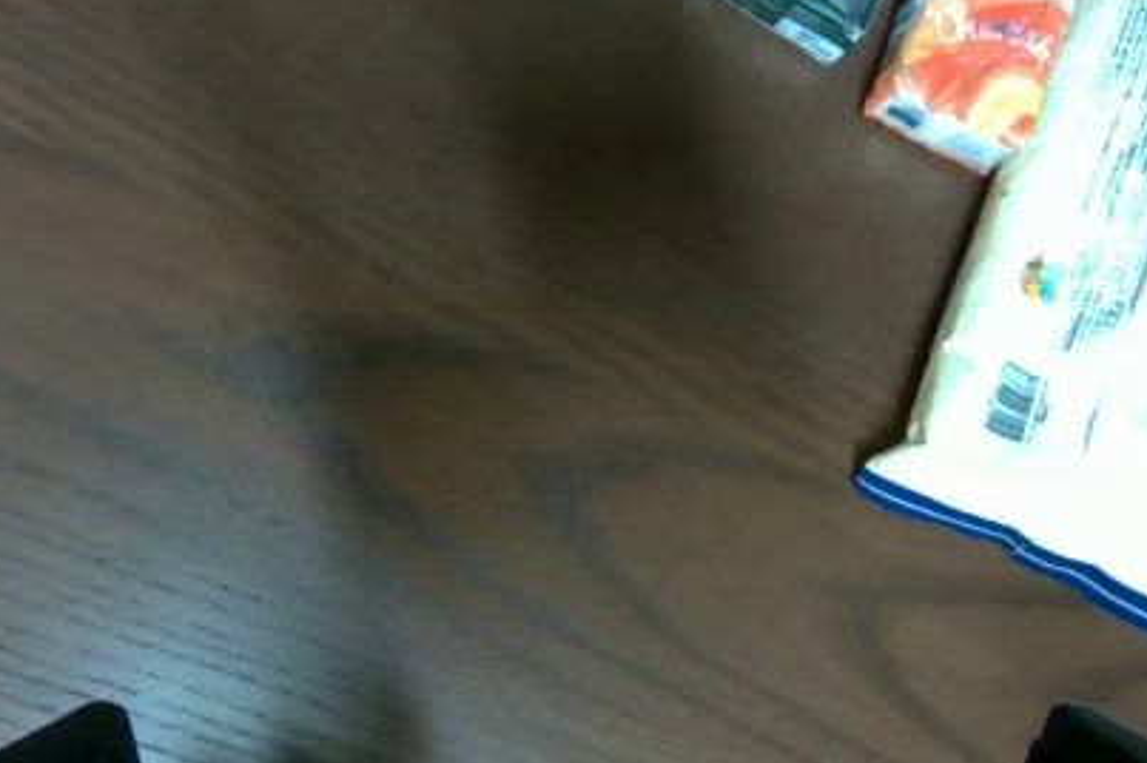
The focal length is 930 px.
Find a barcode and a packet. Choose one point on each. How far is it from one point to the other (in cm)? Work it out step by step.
Barcode: at (1020, 388), depth ~ 29.6 cm
Packet: at (983, 18), depth ~ 30.1 cm
Gap across the image ~ 12.2 cm
Depth gap = 30.1 - 29.6 = 0.5 cm
Total distance = sqrt(gap across the image**2 + depth gap**2) = sqrt(12.2**2 + 0.5**2) = 12.2 cm
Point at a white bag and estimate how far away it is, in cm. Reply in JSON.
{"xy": [1091, 451], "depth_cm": 29.3}
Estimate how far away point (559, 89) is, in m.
0.296
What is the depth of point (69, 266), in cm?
25.7
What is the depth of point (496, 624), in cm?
28.0
